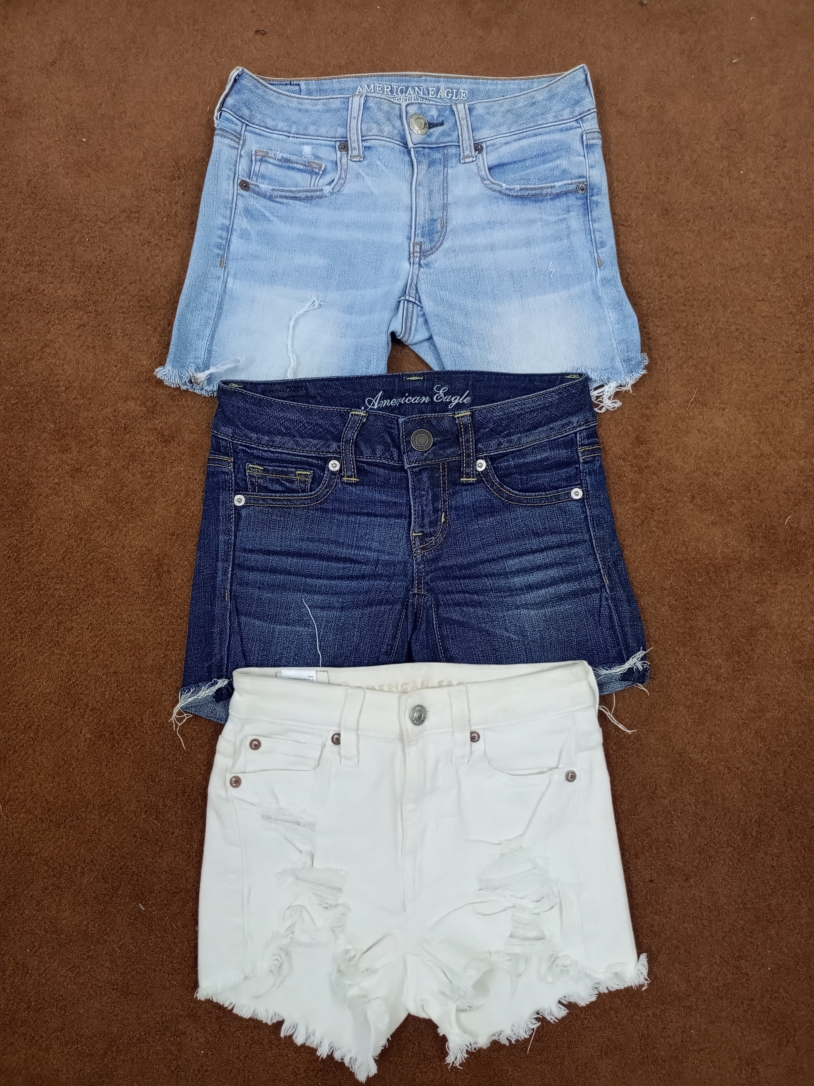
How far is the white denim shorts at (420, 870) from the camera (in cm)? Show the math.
Opposite edges: (197, 958), (647, 958)
Actual span ≈ 37.5 cm
Apparent span = 647 − 197 = 450 px
Focal length ≈ 780 px
Distance from the camera = focal length × actual span ÷ apparent span = 780 × 37.5 ÷ 450 = 65.0 cm
